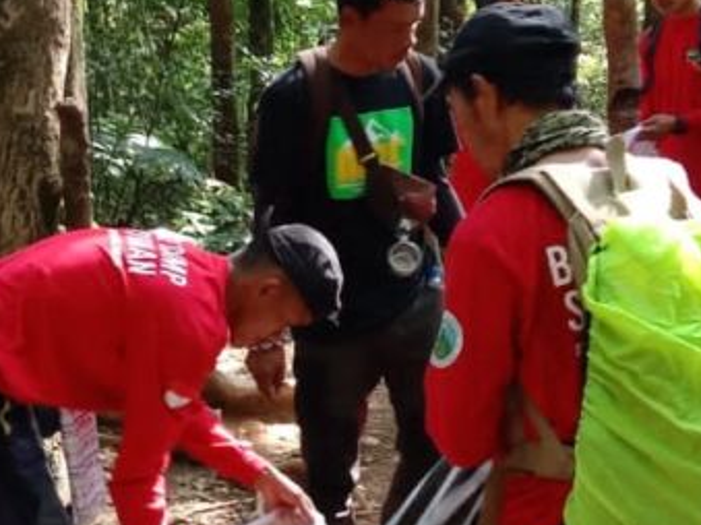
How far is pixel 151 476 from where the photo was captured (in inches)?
108

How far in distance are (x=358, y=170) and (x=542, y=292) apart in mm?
1938

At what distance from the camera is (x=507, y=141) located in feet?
8.08

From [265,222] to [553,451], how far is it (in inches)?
46.9

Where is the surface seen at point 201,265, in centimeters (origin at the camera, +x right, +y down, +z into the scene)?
(-32, 1, 281)

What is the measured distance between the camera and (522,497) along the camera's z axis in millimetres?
2329

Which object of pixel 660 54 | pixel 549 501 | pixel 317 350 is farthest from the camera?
pixel 660 54

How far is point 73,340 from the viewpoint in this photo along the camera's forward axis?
2765mm

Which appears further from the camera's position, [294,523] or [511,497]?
[294,523]

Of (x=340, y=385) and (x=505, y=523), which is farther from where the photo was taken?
(x=340, y=385)

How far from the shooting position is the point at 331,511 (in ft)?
14.2

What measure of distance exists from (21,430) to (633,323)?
1.49 meters

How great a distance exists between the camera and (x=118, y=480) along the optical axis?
108 inches

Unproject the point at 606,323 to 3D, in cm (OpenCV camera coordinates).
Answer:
(38, 9, 201)

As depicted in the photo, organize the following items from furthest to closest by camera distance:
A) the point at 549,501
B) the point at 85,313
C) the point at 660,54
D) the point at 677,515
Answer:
the point at 660,54, the point at 85,313, the point at 549,501, the point at 677,515

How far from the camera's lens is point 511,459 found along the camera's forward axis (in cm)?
234

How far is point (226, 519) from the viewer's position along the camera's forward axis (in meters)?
5.70

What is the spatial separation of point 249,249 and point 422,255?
4.66 feet

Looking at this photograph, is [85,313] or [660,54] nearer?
[85,313]

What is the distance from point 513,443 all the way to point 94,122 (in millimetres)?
9180

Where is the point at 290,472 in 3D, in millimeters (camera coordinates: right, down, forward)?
(-281, 966, 6072)

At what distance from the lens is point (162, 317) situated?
269 cm

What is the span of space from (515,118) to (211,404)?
452 centimetres
